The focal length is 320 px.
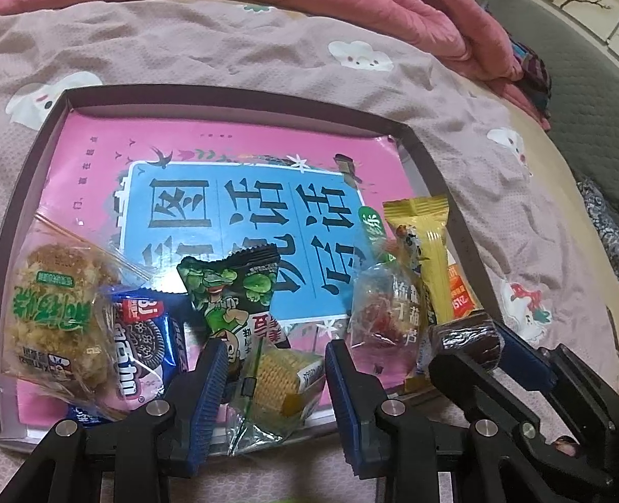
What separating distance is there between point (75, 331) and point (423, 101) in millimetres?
435

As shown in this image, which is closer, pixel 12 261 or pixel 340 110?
pixel 12 261

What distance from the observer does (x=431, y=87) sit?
420mm

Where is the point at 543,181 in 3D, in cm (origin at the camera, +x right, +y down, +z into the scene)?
(51.6, -15.8, 54.1)

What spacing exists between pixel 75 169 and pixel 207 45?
0.666 feet

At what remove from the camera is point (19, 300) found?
7.4 centimetres

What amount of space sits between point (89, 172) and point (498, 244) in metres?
0.36

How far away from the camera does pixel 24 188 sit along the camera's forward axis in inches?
4.71

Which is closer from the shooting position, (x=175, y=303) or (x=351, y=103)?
(x=175, y=303)

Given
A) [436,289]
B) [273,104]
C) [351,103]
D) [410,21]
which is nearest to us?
[436,289]

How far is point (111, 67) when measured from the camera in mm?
208

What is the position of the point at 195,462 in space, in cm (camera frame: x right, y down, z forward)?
(-2.7, 5.2, 6.1)

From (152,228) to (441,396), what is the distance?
209 mm

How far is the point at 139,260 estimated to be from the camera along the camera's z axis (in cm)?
15.2

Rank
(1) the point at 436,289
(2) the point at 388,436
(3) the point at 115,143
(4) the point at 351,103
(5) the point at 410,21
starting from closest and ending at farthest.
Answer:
(2) the point at 388,436 → (1) the point at 436,289 → (3) the point at 115,143 → (4) the point at 351,103 → (5) the point at 410,21

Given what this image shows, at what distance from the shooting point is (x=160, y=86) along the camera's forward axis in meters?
0.19

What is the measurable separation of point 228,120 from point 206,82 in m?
0.06

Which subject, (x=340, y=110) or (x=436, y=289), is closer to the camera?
(x=436, y=289)

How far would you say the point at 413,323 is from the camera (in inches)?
6.40

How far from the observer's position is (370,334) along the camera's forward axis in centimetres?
16.2

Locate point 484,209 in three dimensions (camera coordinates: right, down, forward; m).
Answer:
(0.191, -0.046, 0.303)

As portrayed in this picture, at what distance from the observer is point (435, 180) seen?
0.850 feet

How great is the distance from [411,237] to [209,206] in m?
0.12
